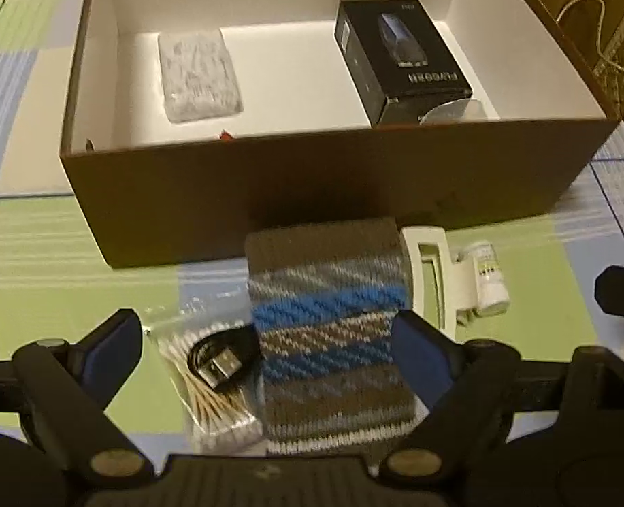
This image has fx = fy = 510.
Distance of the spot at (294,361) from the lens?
26.7 centimeters.

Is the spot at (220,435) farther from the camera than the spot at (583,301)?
Nope.

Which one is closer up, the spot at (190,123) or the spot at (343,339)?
The spot at (343,339).

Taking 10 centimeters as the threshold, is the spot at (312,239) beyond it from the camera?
Yep.

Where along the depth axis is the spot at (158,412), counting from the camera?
27.8 centimeters.

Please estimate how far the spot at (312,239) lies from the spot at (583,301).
22.3 centimeters.

